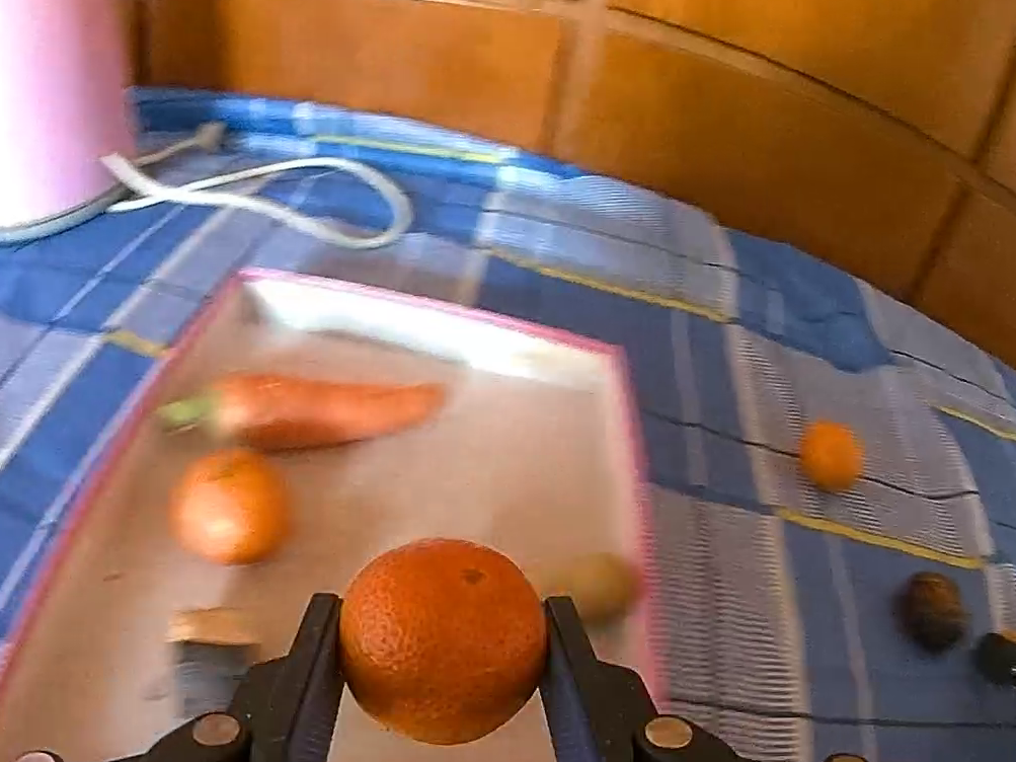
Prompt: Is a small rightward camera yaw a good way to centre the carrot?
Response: no

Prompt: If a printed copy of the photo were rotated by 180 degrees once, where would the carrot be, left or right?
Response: right

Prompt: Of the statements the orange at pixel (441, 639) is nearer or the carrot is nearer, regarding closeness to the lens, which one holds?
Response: the orange is nearer

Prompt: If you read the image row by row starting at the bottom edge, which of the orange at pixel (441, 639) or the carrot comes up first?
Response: the orange

